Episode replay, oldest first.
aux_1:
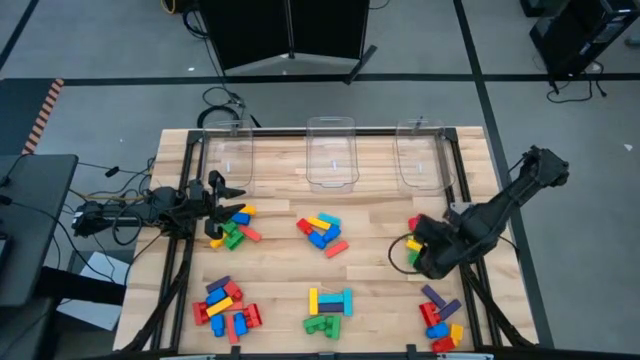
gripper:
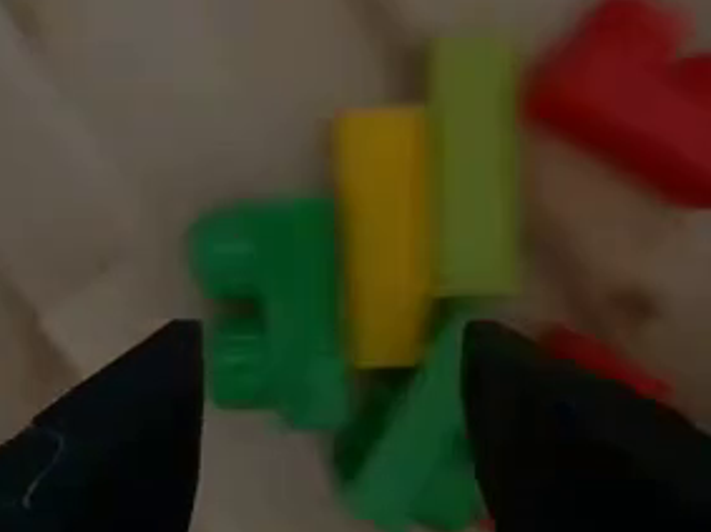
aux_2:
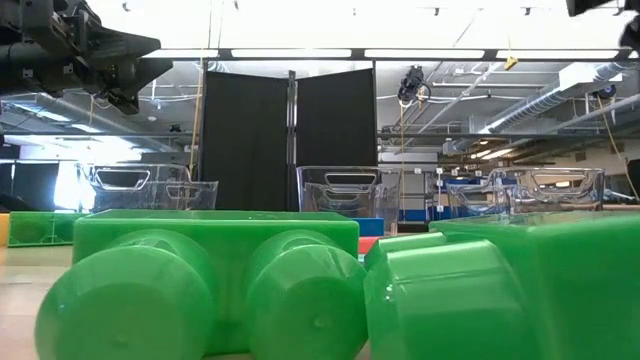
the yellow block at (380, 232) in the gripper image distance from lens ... 0.228 m
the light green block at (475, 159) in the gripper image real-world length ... 0.073 m
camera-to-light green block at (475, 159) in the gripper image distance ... 0.228 m
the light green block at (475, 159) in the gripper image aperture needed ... 0.024 m
